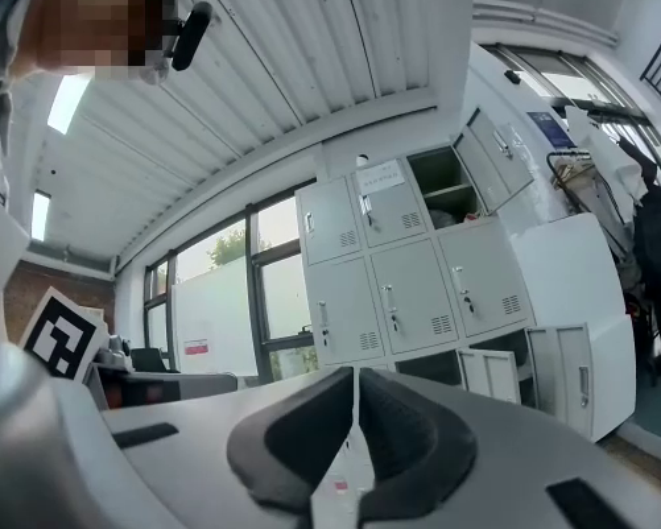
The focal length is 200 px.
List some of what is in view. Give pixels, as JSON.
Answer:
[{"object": "open doors", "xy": [565, 380]}]

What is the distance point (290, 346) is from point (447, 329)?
1.408 metres

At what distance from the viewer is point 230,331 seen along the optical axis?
205.0 centimetres

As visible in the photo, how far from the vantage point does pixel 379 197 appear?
0.886 m

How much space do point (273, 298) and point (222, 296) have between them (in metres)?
0.773

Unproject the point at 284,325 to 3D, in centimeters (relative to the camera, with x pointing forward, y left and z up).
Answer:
(180.4, 43.6, -56.1)

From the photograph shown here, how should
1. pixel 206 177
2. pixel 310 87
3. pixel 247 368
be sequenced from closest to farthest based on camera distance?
pixel 310 87 → pixel 247 368 → pixel 206 177

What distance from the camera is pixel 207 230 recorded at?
2530 mm

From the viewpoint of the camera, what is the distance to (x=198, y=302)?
2.357 m

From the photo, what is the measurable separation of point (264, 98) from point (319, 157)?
0.714m

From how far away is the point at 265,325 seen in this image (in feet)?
6.089

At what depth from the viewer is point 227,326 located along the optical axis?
2.081 meters

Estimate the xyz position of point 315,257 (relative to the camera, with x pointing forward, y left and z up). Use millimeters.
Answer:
(933, 68, 31)

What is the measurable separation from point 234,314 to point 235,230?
1011mm

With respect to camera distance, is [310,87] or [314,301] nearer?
[314,301]

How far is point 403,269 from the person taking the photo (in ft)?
2.529

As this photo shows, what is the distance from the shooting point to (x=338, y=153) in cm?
165.9

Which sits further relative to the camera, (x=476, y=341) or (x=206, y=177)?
(x=206, y=177)
